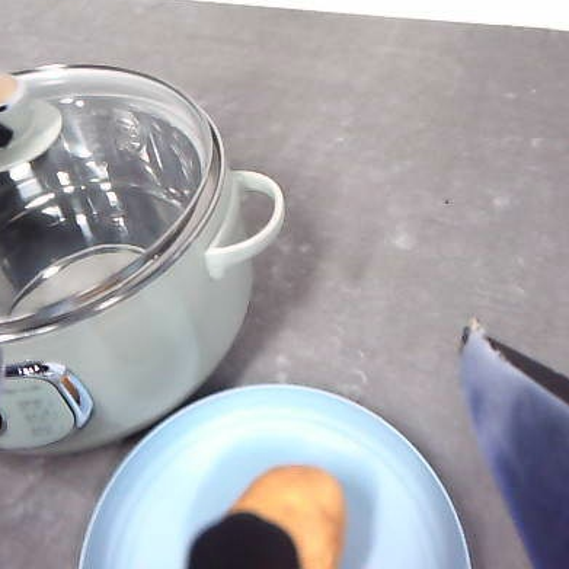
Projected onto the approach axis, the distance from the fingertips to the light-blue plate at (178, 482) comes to 193 mm.
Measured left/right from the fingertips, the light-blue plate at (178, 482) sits 32 mm left.
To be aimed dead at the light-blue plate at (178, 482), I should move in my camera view down.
